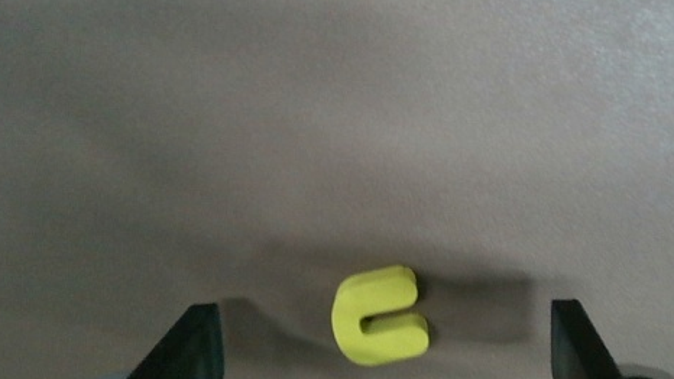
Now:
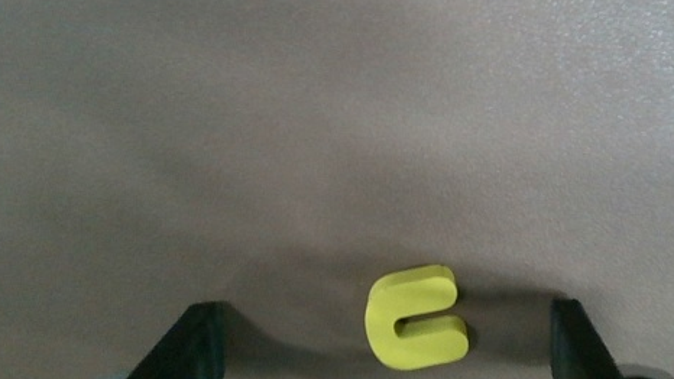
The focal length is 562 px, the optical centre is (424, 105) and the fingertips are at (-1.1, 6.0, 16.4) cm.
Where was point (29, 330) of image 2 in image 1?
[23, 321]
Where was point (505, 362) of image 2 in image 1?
[465, 356]
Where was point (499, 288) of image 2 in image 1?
[459, 285]
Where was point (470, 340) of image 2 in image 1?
[430, 337]
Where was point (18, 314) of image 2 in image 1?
[12, 306]
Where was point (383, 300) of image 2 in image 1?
[348, 300]
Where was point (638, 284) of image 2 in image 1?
[587, 281]
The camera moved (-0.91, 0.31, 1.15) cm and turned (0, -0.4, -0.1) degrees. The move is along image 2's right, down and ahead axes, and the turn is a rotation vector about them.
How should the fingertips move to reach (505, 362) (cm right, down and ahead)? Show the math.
Same point in image 1: (465, 356)
Lens distortion: small
Corrected for the turn = (465, 356) rotated by (0, 0.4, 0.1) degrees = (469, 356)
Shift in x = 469 − 505 = -36 px
Pixels from centre = 469 − 424 = 45 px
Depth = (focal length × move right − pixels from centre × move ahead) / shift = (562 × (-0.91) − 45 × 1.15) / (-36) = (-511.42 − 51.75) / (-36) = -563.17 / (-36) = 15.6 cm
Right of the camera = (x − centre x) × depth / focal length = (505 − 424) × 15.6 / 562 = 2.2 cm
Down from the camera = (y − centre y) × depth / focal length = (362 − 105) × 15.6 / 562 = 7.1 cm
Offset = (right, down, depth) − fingertips = (2.2, 7.1, 15.6) − (-1.1, 6.0, 16.4) = (3.3, 1.1, -0.8) cm
Would closing now pinch that exact spot? maybe
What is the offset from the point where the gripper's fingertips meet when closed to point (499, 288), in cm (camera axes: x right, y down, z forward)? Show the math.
Same point in image 1: (459, 285)
Lens distortion: small
Corrected for the turn = (459, 285) rotated by (0, 0.4, 0.1) degrees = (463, 285)
Shift in x = 463 − 499 = -36 px
Pixels from centre = 463 − 424 = 39 px
Depth = (focal length × move right − pixels from centre × move ahead) / shift = (562 × (-0.91) − 39 × 1.15) / (-36) = (-511.42 − 44.85) / (-36) = -556.27 / (-36) = 15.5 cm
Right of the camera = (x − centre x) × depth / focal length = (499 − 424) × 15.5 / 562 = 2.1 cm
Down from the camera = (y − centre y) × depth / focal length = (288 − 105) × 15.5 / 562 = 5.0 cm
Offset = (right, down, depth) − fingertips = (2.1, 5.0, 15.5) − (-1.1, 6.0, 16.4) = (3.2, -1.0, -0.9) cm
Would closing now pinch that exact spot? maybe
